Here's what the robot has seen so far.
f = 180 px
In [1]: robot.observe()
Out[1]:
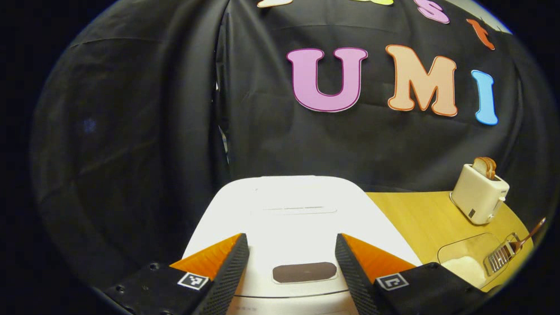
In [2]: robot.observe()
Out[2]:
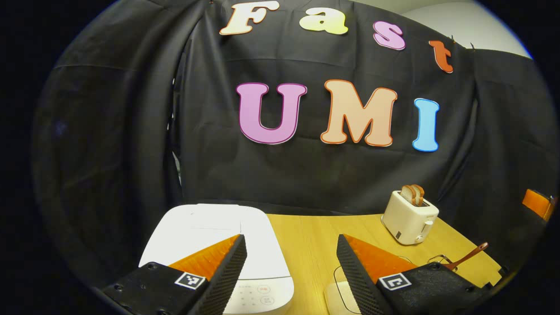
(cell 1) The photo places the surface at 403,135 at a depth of 56.3 centimeters.
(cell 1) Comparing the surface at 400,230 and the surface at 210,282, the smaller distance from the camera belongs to the surface at 210,282.
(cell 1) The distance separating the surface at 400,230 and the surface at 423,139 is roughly 41.8 centimeters.
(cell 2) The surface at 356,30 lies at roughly 58.8 centimeters from the camera.
